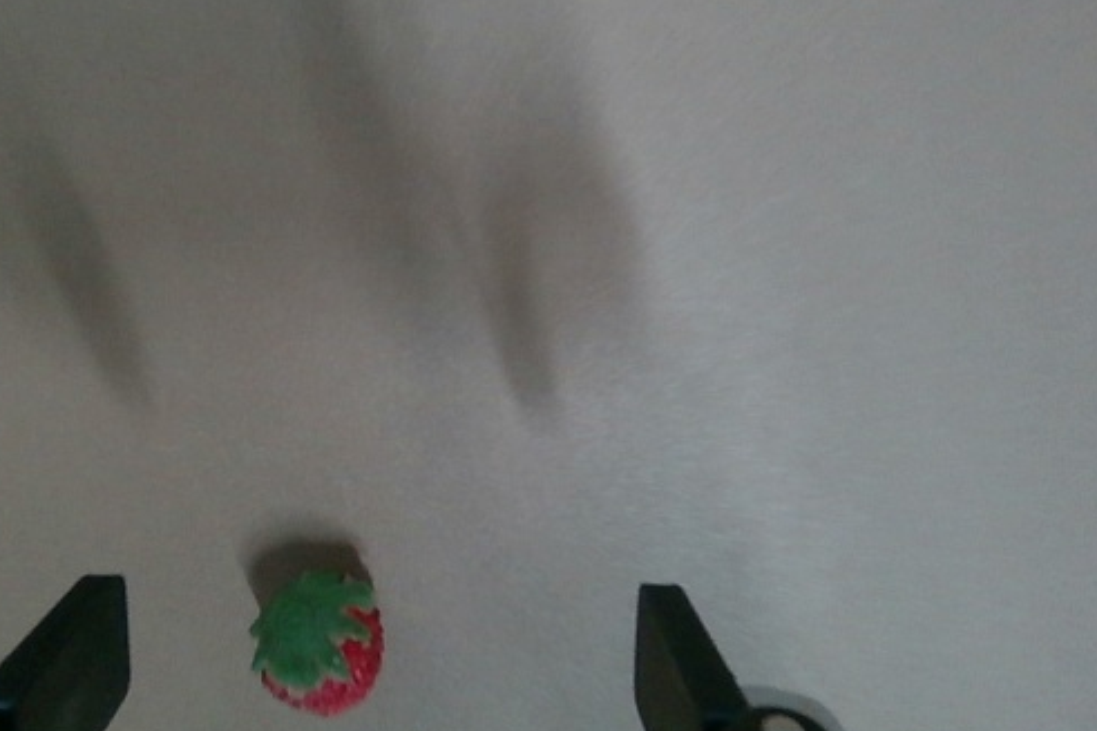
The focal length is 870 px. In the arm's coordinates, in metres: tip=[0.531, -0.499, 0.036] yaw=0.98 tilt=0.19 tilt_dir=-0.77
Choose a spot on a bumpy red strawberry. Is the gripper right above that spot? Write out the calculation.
Bumpy red strawberry: pixel (320, 631)
Spot straight below the gripper: (401, 513)
Gap right in the image ≈ -0.017 m
Gap up in the image ≈ -0.018 m
Image right, in the arm's axes = (cos(yaw), sin(yaw)) = (cos(0.98), sin(0.98)) = (0.557, 0.830)
Image up, in the arm's axes = (-sin(yaw), cos(yaw)) = (-0.830, 0.557)
Move = gap right * image right + gap up * image up = -0.017 * (0.557, 0.830) + (-0.018) * (-0.830, 0.557) = (0.005, -0.024) m
New position = tip + move = (0.531, -0.499) + (0.005, -0.024) = (0.536, -0.523) m
Length of the move = sqrt(0.005^2 + (-0.024)^2) = 0.025 m
Lined up (within 0.02 m)? 0.025 >= 0.02, so no
